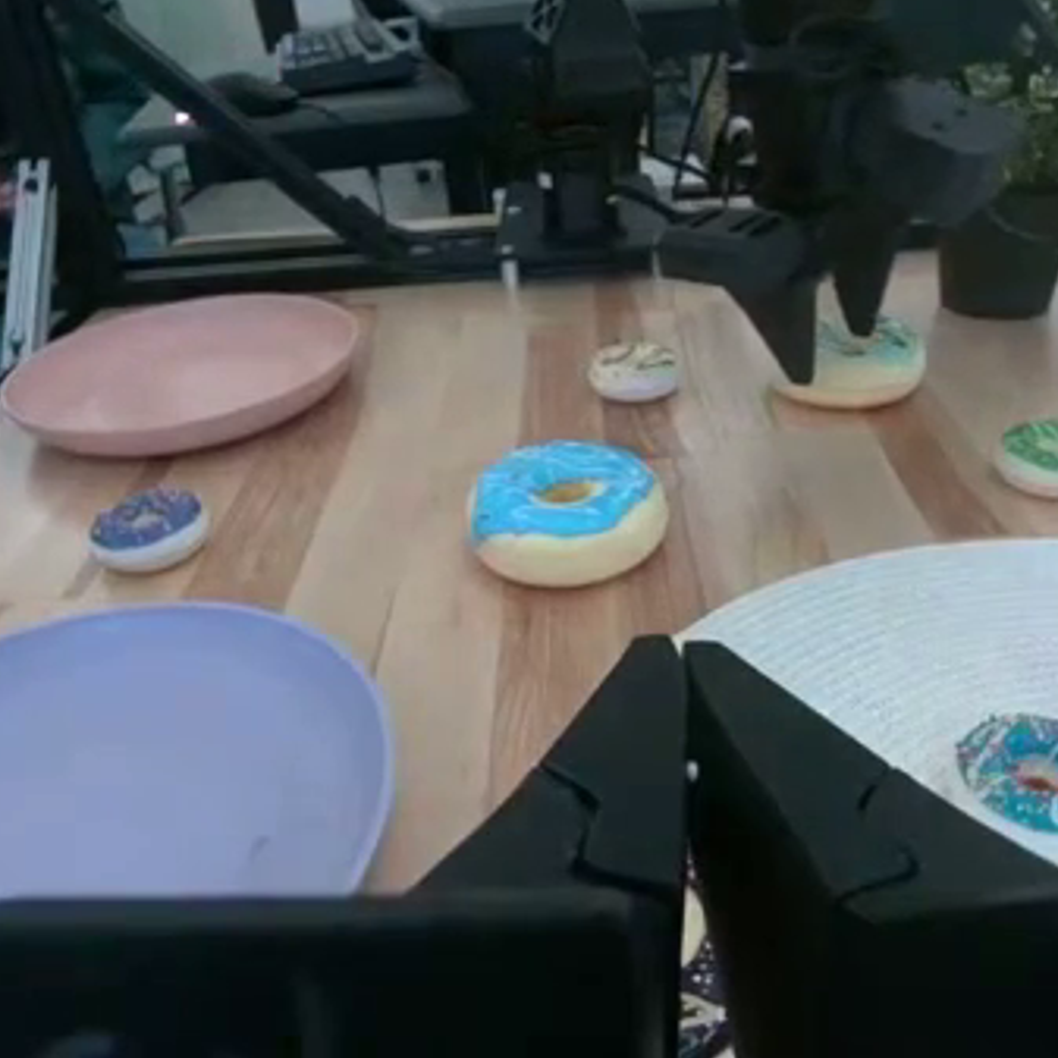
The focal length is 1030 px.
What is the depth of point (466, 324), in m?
0.667
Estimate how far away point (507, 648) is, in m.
0.377
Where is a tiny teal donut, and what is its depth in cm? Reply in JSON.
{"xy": [1050, 780], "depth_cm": 28.2}
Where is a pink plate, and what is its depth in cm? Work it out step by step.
Position in the image: (189, 372)
Opposite edges: (4, 405), (351, 350)
Apparent size = √((351 - 4)² + (405 - 350)²) = 351 px
Real size ≈ 19.0 cm
Depth = focal length × real size / apparent size = 1030 × 19.0 / 351 = 55.8 cm
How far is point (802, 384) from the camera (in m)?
0.497
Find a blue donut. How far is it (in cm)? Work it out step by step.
Position in the image: (560, 491)
Opposite edges: (476, 493), (655, 484)
Apparent size = √((655 - 476)² + (493 - 484)²) = 179 px
Real size ≈ 7.3 cm
Depth = focal length × real size / apparent size = 1030 × 7.3 / 179 = 42.0 cm
